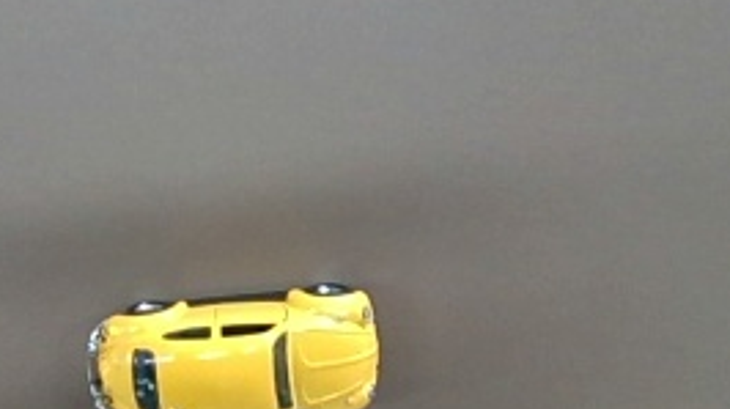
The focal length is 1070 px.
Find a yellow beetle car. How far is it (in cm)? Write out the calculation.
Position in the image: (245, 360)
Endpoints: (88, 373), (377, 346)
Span in pixels = √((377 - 88)² + (373 - 346)²) = 290 px
True span ≈ 11.1 cm
Distance from the camera = focal length · true span / span in pixels = 1070 · 11.1 / 290 = 41.0 cm
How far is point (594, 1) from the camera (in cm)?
39.3
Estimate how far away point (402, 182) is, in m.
0.406
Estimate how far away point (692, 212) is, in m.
0.407
